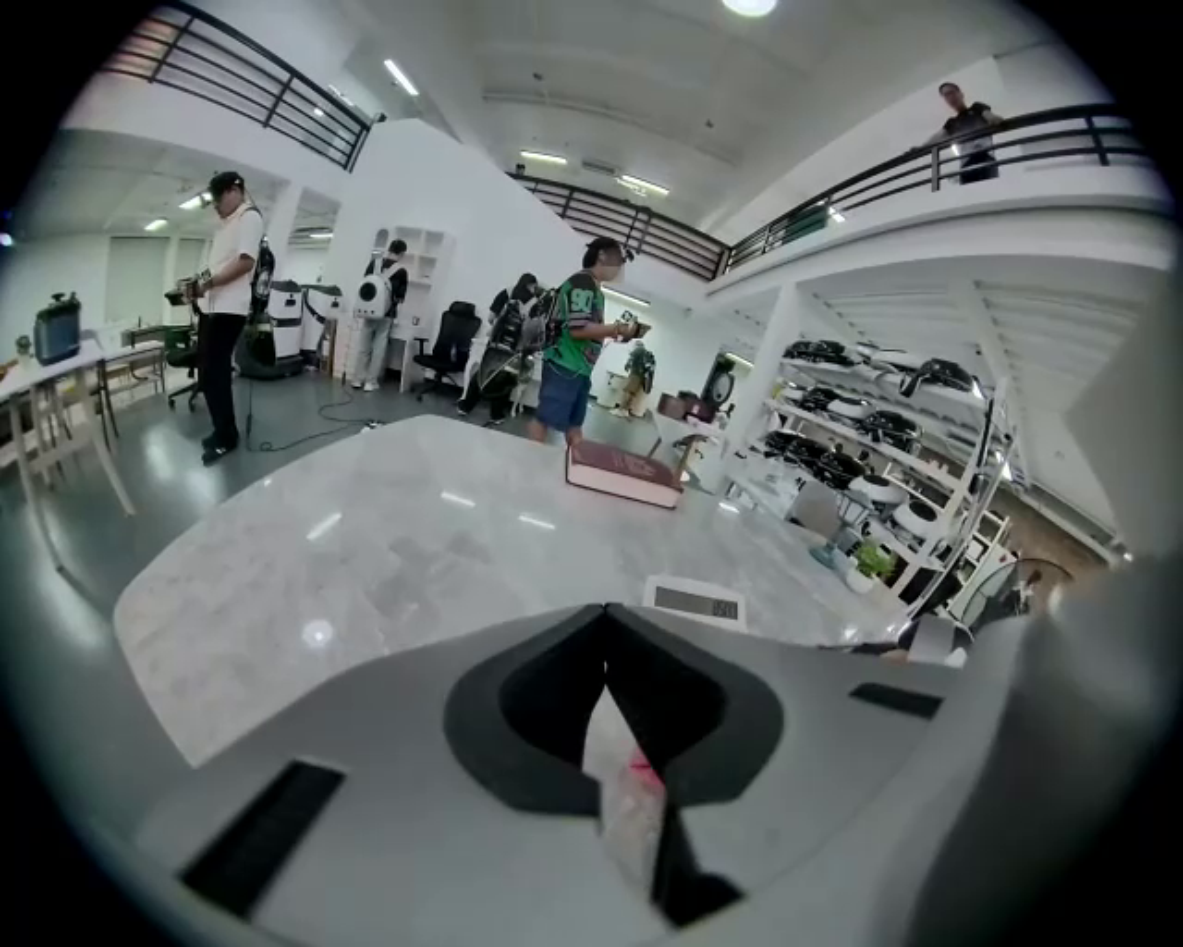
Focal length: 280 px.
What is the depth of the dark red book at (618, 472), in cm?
52.5
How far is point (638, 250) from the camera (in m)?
3.871
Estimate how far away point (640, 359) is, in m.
4.934
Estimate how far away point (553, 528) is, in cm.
36.3
